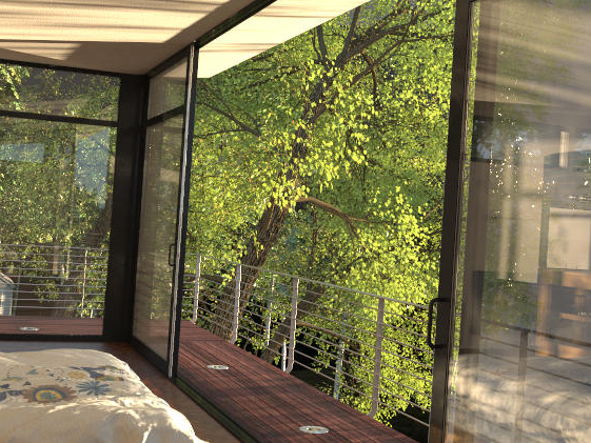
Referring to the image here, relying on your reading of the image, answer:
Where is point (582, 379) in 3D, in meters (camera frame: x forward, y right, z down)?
(2.39, 0.74, 0.41)

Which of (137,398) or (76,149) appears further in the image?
(76,149)

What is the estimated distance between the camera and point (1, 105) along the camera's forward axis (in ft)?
27.2

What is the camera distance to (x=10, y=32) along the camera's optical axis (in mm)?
5858

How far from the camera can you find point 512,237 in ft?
8.98

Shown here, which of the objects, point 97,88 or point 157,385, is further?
point 97,88

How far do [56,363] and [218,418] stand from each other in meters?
1.95

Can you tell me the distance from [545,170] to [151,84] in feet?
20.3

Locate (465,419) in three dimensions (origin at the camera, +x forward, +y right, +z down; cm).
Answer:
(293, 53, 62)

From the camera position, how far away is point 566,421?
2.45 meters

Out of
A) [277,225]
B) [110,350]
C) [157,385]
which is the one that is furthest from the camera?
[277,225]

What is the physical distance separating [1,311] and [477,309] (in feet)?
20.7

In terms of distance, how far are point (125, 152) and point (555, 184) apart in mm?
6551

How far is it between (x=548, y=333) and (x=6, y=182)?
6.67 m

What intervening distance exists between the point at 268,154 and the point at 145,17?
5.05m

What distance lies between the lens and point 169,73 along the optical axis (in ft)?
25.1

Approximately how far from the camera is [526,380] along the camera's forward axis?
2.63m

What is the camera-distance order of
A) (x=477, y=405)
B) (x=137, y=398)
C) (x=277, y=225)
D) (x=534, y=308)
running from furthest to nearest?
(x=277, y=225) > (x=137, y=398) > (x=477, y=405) > (x=534, y=308)

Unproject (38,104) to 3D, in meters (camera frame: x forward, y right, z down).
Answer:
(8.40, -2.30, -1.05)

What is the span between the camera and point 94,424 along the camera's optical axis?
2753mm

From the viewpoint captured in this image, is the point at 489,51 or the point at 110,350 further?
the point at 110,350

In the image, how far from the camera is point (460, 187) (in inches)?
120

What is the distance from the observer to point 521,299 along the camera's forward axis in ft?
8.77
